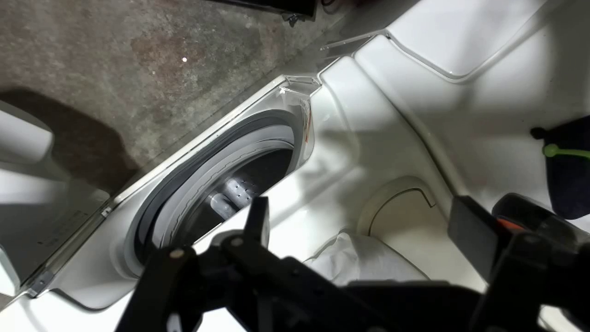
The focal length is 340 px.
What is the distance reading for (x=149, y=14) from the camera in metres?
1.170

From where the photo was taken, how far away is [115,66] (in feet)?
3.931

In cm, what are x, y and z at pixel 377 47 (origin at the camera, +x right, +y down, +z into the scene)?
(11.3, -16.8, 47.1)

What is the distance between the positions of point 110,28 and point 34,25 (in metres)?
0.233

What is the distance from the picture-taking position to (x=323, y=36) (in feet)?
4.200

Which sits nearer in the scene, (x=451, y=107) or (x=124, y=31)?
(x=451, y=107)

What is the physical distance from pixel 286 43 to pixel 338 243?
3.270ft

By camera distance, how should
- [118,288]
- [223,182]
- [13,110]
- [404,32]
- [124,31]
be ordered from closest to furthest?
[404,32], [118,288], [13,110], [223,182], [124,31]

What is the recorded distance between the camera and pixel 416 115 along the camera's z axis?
48.1cm

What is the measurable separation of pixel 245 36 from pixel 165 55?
296mm

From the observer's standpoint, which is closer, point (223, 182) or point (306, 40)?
point (223, 182)

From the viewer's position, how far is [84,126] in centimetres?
123.2

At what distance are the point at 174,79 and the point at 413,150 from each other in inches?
40.22

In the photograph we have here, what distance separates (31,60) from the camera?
1151 mm

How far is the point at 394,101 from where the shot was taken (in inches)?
18.92

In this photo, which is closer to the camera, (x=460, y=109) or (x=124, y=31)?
(x=460, y=109)

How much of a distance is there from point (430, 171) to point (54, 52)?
128.2 centimetres

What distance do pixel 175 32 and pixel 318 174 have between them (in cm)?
98.6

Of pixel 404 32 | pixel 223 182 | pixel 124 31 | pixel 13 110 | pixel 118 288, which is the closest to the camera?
pixel 404 32

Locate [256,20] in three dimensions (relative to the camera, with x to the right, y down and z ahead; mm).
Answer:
(-148, -536, 1232)

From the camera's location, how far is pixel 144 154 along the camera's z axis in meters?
1.295

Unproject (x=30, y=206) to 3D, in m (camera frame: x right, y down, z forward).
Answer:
(-0.489, 0.071, 0.622)

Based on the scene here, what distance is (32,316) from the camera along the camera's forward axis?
518 millimetres
